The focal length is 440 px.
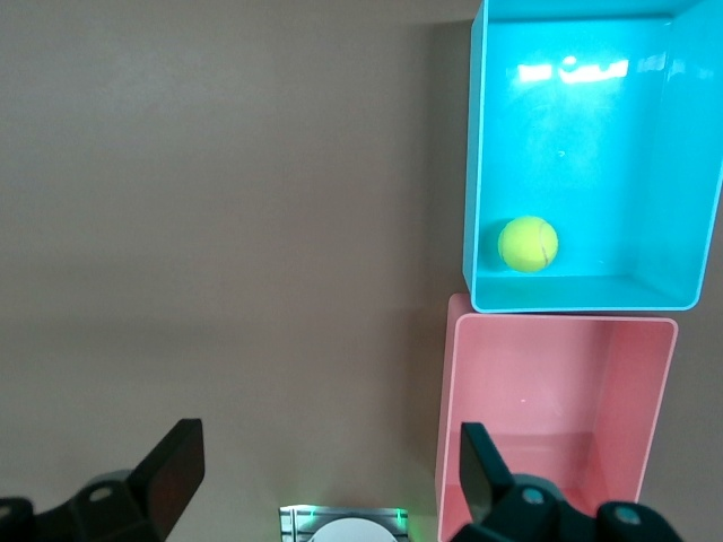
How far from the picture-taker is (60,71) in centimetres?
45.2

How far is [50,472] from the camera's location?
0.596 meters

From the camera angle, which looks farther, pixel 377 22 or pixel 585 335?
pixel 585 335

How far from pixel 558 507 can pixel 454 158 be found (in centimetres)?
41.6

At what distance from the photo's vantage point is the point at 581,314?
47.1cm

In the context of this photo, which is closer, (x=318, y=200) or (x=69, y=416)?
(x=318, y=200)

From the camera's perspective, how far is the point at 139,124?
0.465 meters

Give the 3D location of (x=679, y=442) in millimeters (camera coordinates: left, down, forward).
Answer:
(-414, 223, 569)

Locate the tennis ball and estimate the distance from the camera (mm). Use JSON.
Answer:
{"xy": [529, 243], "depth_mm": 466}

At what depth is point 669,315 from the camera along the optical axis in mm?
527

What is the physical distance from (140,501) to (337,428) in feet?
1.604

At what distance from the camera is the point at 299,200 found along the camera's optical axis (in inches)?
19.04

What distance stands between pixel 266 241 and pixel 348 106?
17.3 centimetres

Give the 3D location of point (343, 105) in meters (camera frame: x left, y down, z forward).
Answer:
(0.021, -0.174, 0.454)

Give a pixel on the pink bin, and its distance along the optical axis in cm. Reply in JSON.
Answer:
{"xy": [651, 418], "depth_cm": 47.6}

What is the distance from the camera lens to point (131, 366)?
1.808 feet

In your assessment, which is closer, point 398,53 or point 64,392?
point 398,53

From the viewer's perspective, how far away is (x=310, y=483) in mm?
606

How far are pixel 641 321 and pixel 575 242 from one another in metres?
0.115
